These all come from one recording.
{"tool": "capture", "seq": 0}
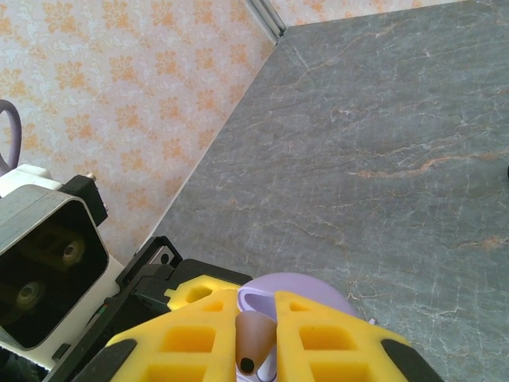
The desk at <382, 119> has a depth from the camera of 45.0 cm.
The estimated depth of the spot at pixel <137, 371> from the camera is 5.4 cm.
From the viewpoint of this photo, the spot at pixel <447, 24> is 45.9 cm away.
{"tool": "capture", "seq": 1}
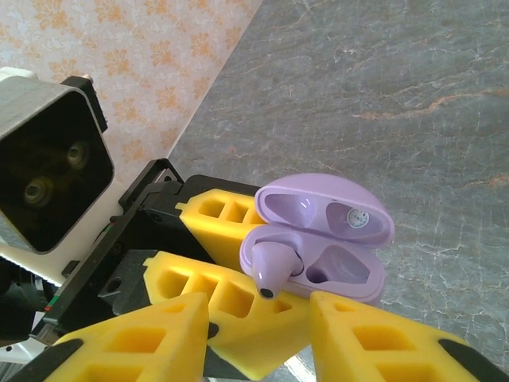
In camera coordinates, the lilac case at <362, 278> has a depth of 9.9 cm.
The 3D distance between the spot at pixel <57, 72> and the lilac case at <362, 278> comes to 65.3 cm.
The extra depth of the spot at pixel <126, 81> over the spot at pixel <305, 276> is 53.7 cm.
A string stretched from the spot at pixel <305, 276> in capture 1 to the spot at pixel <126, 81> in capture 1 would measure 65.7 cm.
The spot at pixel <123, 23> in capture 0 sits 59.8 cm from the camera.
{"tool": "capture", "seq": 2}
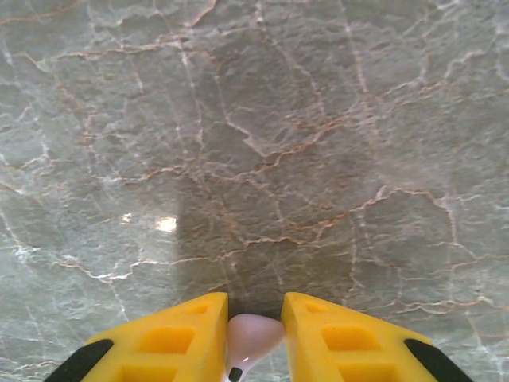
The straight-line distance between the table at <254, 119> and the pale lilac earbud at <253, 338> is 6.0 cm.
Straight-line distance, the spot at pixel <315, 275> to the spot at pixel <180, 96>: 5.9 cm.
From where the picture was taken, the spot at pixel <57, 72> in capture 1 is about 55.9 cm away.
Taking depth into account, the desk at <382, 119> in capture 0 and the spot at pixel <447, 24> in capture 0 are 17.8 cm apart.
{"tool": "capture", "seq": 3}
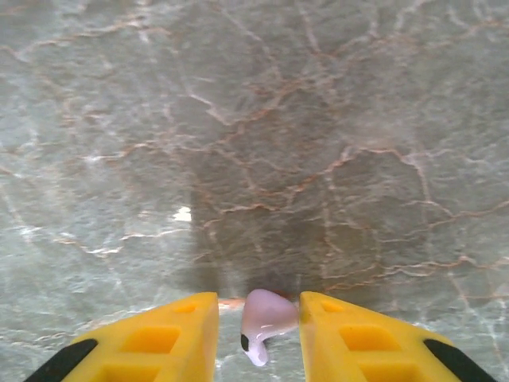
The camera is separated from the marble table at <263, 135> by 7.9 cm.
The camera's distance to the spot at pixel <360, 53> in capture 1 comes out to 45.3 cm.
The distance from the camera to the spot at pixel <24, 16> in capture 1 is 50.5 cm.
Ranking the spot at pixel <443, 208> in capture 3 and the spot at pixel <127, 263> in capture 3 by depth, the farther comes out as the spot at pixel <127, 263> in capture 3.
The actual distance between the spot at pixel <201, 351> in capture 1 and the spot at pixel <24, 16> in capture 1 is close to 64.4 cm.
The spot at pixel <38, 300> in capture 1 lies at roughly 16.0 cm from the camera.
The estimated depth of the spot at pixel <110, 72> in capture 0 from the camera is 61.0 cm.
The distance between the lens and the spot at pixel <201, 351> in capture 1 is 8.5 cm.
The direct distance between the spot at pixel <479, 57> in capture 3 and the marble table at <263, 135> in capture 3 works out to 5.0 cm.
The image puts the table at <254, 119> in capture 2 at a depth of 7.4 cm.
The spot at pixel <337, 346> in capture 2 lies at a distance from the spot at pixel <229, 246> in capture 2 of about 3.6 cm.
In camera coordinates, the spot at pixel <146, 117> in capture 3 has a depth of 8.1 cm.
